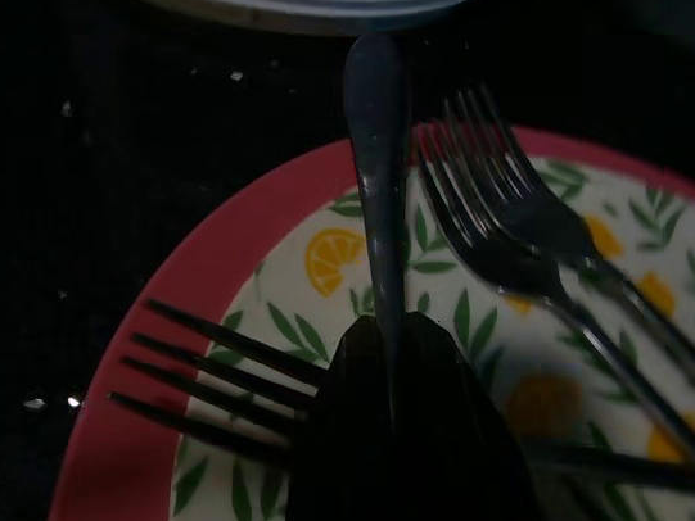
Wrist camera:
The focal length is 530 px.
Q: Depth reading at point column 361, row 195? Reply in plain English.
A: Around 0.134 m.
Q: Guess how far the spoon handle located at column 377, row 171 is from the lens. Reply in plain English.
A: About 0.134 m.
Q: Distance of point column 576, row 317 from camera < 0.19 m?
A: Yes.
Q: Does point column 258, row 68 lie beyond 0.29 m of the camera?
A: No.
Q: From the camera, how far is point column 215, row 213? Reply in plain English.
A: 0.129 m.
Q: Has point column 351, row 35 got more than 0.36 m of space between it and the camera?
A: No.
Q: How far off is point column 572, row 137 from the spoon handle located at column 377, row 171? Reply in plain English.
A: I get 0.098 m.
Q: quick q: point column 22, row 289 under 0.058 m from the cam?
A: No.
